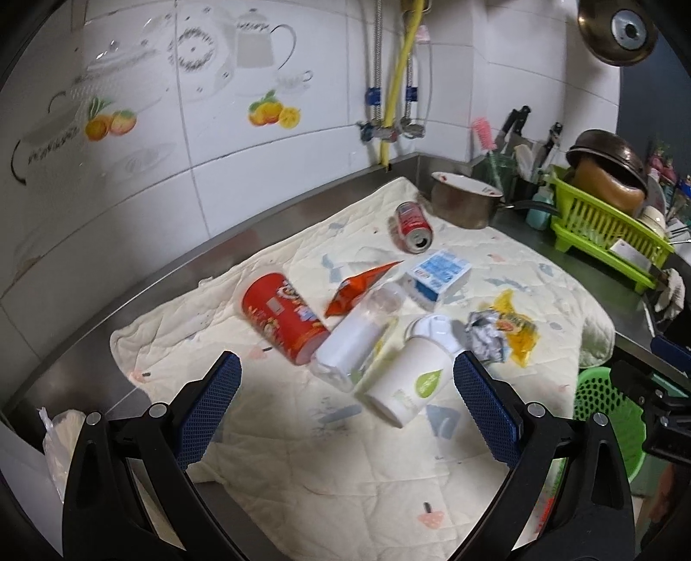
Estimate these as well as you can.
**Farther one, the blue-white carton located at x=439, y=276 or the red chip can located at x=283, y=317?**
blue-white carton

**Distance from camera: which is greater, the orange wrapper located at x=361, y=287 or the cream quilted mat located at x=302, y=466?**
orange wrapper

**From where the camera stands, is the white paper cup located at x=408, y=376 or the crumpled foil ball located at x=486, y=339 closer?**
white paper cup

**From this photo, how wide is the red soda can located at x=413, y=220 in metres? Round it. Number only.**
0.06

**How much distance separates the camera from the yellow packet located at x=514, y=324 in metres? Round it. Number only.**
0.29

